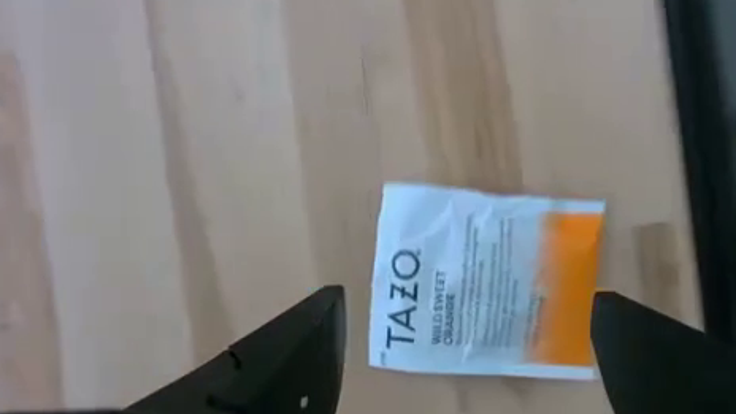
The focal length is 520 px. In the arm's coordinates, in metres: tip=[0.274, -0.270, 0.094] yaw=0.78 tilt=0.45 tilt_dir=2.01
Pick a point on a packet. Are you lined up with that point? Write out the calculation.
Packet: at (486, 257)
Spot straight below the gripper: (419, 289)
Error right in the image: about 0.026 m
Error up in the image: about 0.012 m
Image right, in the arm's axes = (cos(yaw), sin(yaw)) = (cos(0.78), sin(0.78)) = (0.711, 0.703)
Image up, in the arm's axes = (-sin(yaw), cos(yaw)) = (-0.703, 0.711)
Move = error right * image right + error up * image up = 0.026 * (0.711, 0.703) + 0.012 * (-0.703, 0.711) = (0.010, 0.027) m
Goal = tip + move = (0.274, -0.270) + (0.010, 0.027) = (0.284, -0.243) m
Distance to move = sqrt(0.010^2 + 0.027^2) = 0.029 m
Lined up (within 0.02 m)? 0.029 >= 0.02, so no
